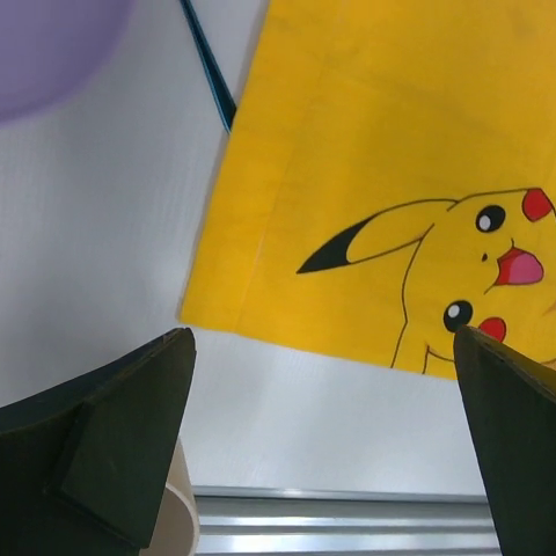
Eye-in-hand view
the yellow fabric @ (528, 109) sideways distance from gripper - Right 157 mm
the yellow fabric approach depth from fingertips - 242 mm
measured depth of the purple plate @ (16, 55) - 244 mm
L/R of the purple plate w.r.t. gripper - Left
